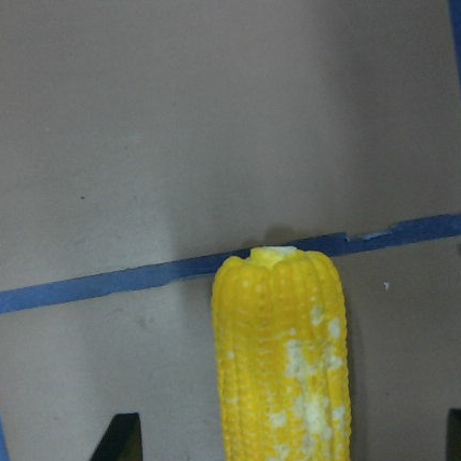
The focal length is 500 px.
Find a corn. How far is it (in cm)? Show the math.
Location: (278, 300)
Opposite edges: (218, 378), (346, 371)
Apparent size = √((346 − 218)² + (378 − 371)²) = 128 px
Actual size ≈ 4.8 cm
Distance = focal length × actual size / apparent size = 500 × 4.8 / 128 = 18.8 cm
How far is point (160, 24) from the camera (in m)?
0.210
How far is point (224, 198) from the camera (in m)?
0.217
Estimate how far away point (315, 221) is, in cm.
21.6
